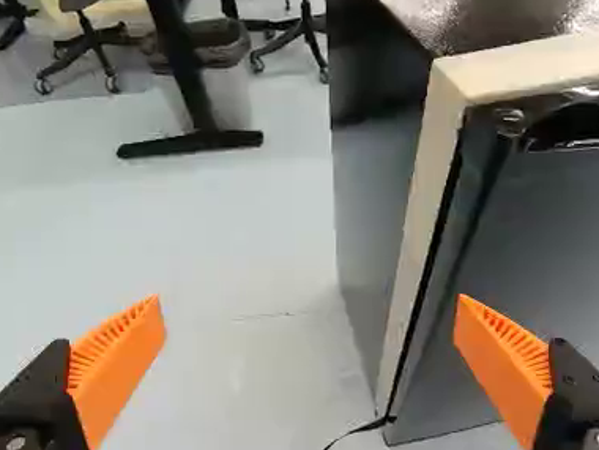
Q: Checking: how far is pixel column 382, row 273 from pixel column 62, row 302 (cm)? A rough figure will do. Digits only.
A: 100
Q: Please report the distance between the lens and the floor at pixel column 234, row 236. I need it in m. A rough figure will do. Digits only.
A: 1.19
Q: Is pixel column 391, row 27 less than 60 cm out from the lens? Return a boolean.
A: True
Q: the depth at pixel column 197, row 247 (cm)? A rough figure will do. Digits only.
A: 118
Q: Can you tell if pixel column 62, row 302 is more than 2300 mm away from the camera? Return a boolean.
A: False
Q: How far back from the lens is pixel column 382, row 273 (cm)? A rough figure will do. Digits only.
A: 52
